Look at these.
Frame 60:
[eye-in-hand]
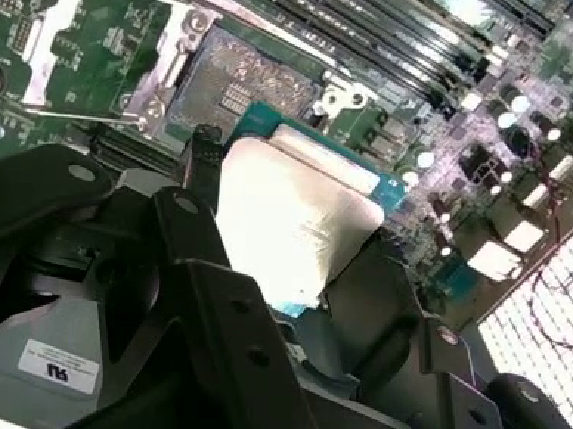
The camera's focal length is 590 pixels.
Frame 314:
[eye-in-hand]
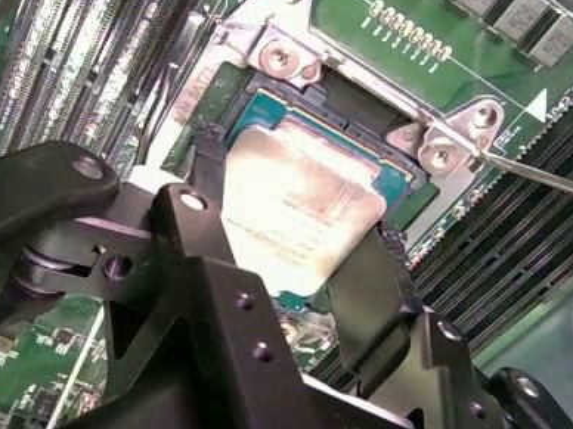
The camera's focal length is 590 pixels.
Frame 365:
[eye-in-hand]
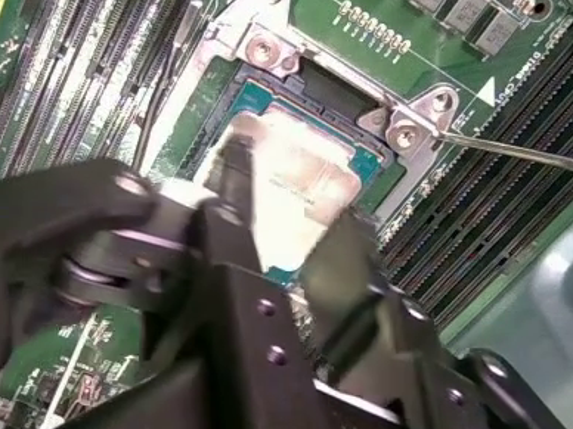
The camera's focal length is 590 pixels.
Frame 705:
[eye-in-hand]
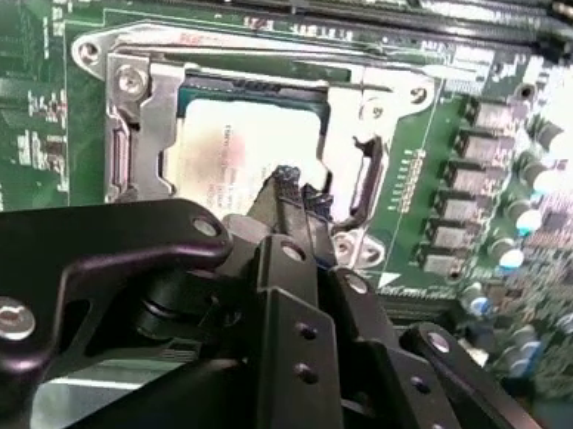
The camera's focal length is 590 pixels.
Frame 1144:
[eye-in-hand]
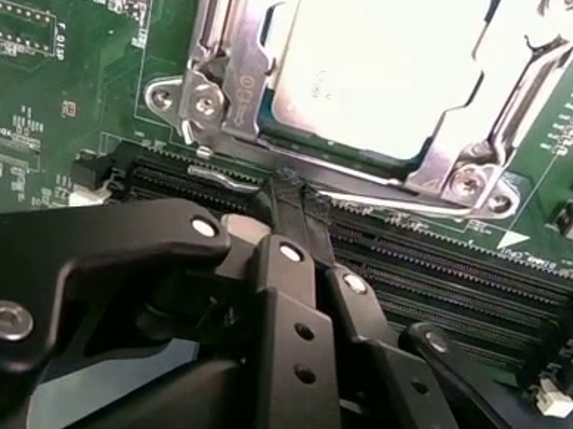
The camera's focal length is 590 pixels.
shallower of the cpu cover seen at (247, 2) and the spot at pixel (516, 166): cpu cover seen at (247, 2)
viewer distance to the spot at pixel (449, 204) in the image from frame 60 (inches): 12.6
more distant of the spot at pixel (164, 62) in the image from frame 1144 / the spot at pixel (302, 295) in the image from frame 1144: spot at pixel (164, 62) in the image from frame 1144
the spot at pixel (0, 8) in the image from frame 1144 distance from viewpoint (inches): 5.8
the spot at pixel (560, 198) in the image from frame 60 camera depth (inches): 11.9
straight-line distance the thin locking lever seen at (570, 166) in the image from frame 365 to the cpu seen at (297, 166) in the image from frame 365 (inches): 2.7
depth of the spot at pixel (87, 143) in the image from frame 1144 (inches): 6.5
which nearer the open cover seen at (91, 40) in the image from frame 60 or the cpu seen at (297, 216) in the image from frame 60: cpu
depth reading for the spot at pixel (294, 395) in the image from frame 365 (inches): 2.9
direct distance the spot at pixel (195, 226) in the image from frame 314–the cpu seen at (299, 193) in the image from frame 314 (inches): 1.9
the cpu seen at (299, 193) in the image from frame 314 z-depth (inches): 5.7
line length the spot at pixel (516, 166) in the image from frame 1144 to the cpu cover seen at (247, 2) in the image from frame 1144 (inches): 3.1
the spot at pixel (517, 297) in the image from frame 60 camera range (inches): 11.9
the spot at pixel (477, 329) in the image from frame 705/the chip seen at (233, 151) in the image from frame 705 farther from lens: spot at pixel (477, 329) in the image from frame 705
